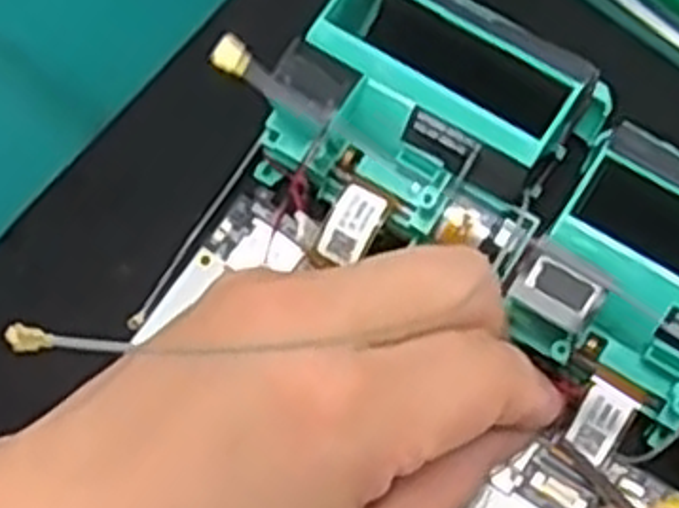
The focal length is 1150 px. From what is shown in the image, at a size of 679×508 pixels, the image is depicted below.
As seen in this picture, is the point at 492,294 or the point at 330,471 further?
the point at 492,294

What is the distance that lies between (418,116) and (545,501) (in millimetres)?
94

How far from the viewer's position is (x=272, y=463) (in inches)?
7.97

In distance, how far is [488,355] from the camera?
231 mm

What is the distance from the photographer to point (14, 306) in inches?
11.60

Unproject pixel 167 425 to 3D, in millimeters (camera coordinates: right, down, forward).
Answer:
(-32, 32, 212)

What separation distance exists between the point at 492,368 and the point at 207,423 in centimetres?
5.9

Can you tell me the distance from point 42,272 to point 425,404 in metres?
0.125

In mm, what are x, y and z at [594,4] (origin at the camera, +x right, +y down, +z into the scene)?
(68, -66, 306)

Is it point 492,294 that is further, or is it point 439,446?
point 492,294

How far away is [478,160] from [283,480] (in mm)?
94

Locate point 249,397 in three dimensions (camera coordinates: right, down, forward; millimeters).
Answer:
(-16, 26, 207)

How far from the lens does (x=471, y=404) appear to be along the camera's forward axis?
0.730 feet

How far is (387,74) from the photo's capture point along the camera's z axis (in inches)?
10.34

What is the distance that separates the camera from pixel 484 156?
258mm

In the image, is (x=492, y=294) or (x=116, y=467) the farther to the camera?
(x=492, y=294)

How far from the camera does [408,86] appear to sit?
0.859 feet

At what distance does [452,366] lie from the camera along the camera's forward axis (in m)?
0.224

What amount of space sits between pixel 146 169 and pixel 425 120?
0.269ft

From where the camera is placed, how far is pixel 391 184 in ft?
0.907
